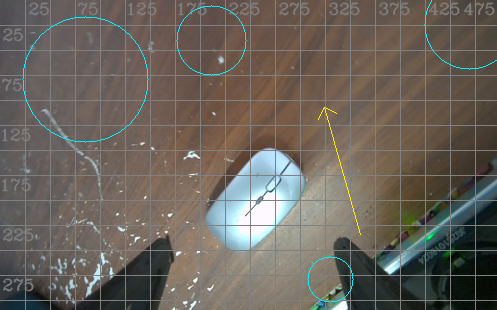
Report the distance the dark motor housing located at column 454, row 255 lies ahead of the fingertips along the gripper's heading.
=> ~2.4 centimetres
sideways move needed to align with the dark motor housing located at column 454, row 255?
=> 15.6 centimetres to the right
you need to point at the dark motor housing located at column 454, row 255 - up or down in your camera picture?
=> Down
